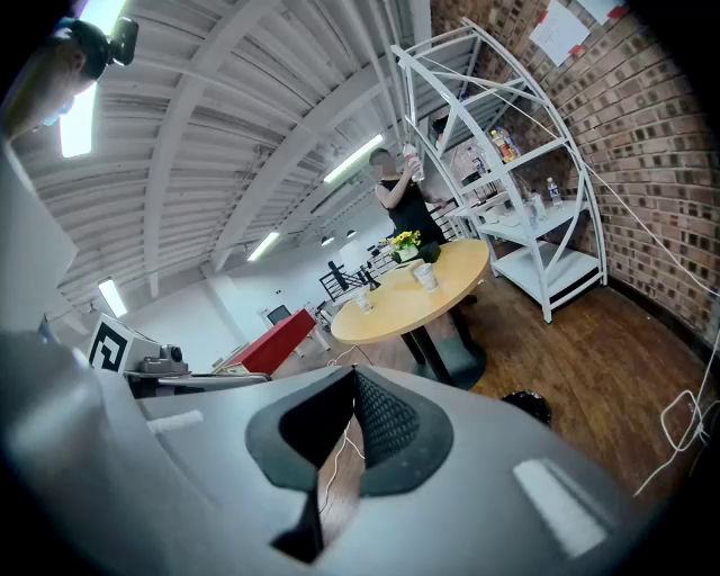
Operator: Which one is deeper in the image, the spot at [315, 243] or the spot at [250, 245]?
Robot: The spot at [315, 243].
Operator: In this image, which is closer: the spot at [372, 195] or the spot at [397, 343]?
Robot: The spot at [397, 343].
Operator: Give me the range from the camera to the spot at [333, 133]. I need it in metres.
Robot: 2.1m.
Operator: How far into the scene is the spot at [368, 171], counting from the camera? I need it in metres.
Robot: 3.7m.
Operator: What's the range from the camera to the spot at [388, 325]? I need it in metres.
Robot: 0.6m.
